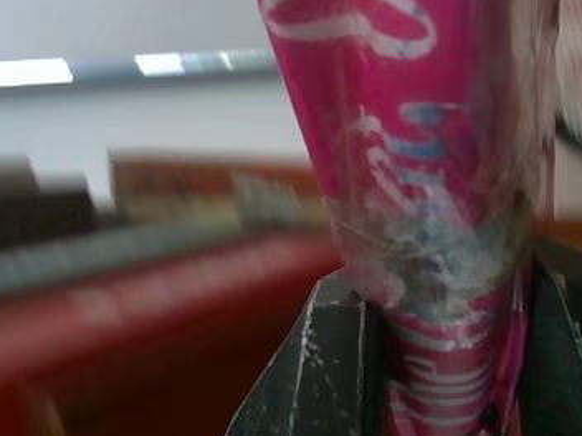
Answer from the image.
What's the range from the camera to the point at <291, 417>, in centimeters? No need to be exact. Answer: Maybe 6 centimeters.
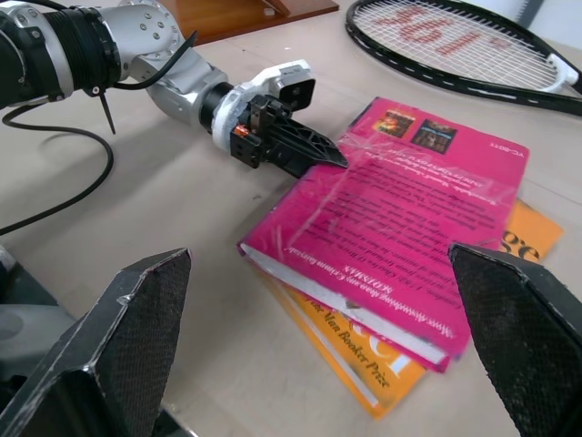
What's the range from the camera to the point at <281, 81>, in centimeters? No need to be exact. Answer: Maybe 34 centimeters.
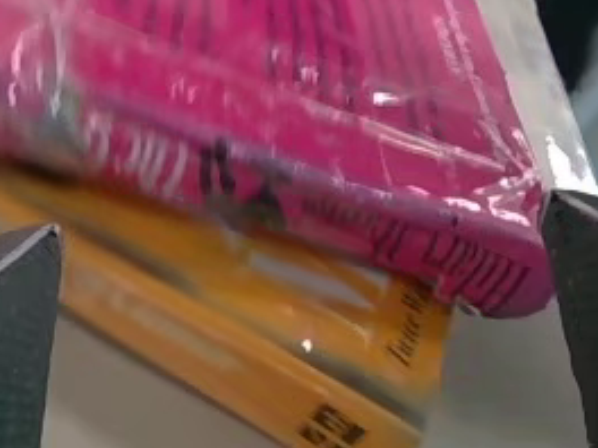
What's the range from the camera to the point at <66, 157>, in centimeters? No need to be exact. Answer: Maybe 21 centimeters.
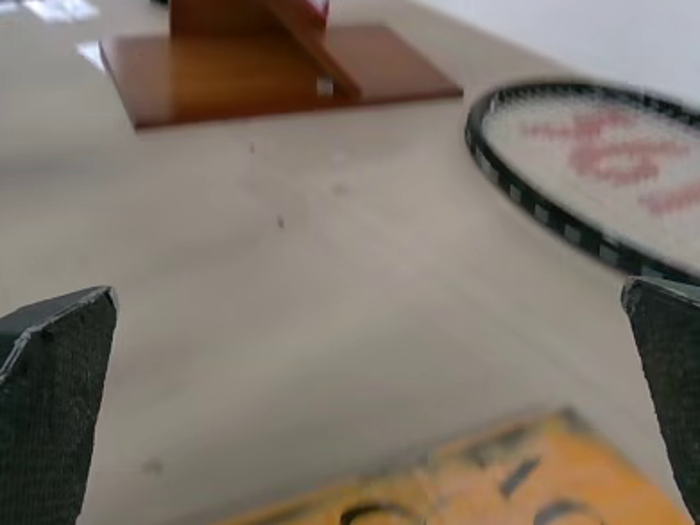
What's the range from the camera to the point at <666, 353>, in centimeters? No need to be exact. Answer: Maybe 9 centimeters.
